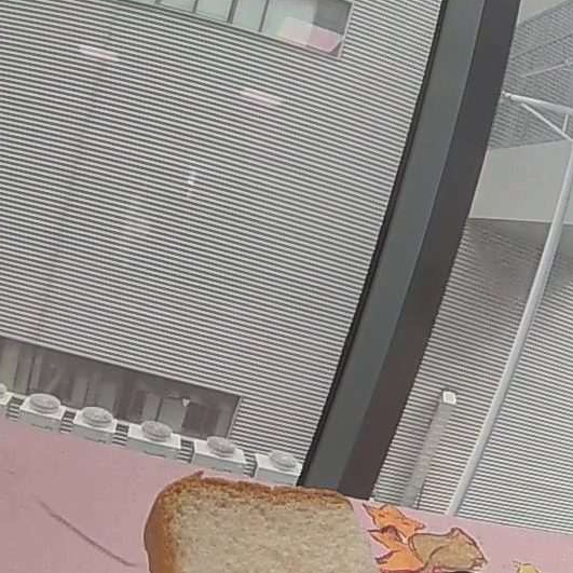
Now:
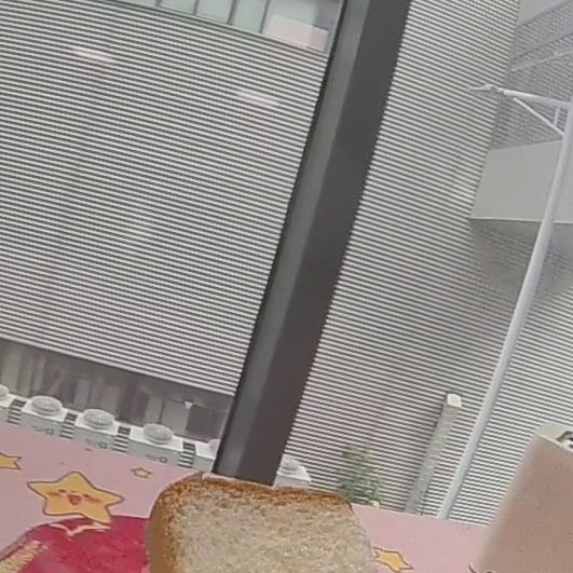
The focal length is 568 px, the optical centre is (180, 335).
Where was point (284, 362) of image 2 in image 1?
[385, 382]
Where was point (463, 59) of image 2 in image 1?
[545, 97]
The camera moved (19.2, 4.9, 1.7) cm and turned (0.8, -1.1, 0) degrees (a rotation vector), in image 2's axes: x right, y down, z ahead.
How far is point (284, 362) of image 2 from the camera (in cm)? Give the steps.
Same point in image 1: (385, 382)
Lens distortion: too large to triangulate
Estimated depth ~ 87.0 cm
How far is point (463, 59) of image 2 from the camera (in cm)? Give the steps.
Same point in image 1: (545, 97)
Lens distortion: too large to triangulate
Estimated depth ~ 82.6 cm
